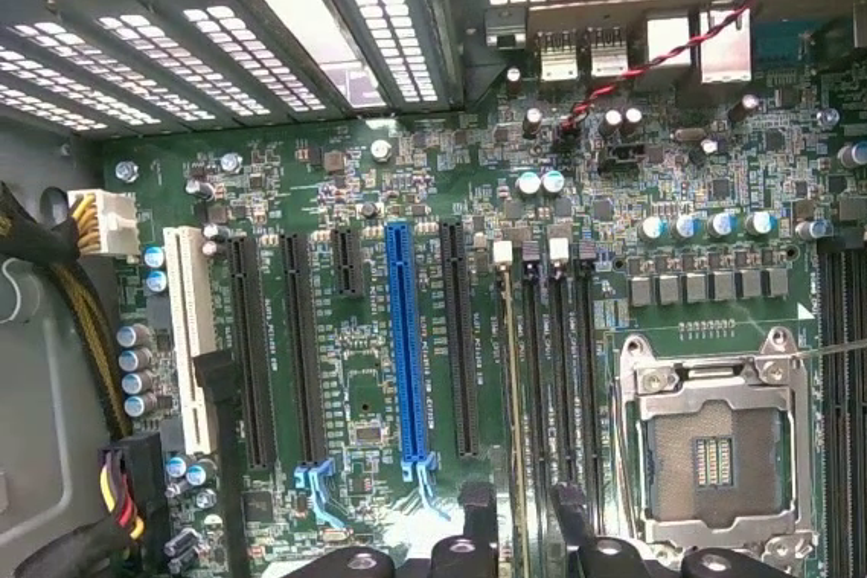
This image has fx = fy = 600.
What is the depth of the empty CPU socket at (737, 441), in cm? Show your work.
Real span ≈ 6.7 cm
Endpoints: (638, 447), (809, 438)
Span in the image = √((809 - 638)² + (447 - 438)²) = 171 px
Distance = focal length × real span / span in the image = 600 × 6.7 / 171 = 23.5 cm
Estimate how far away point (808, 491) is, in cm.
23.6
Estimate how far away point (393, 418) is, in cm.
23.9
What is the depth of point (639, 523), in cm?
23.6
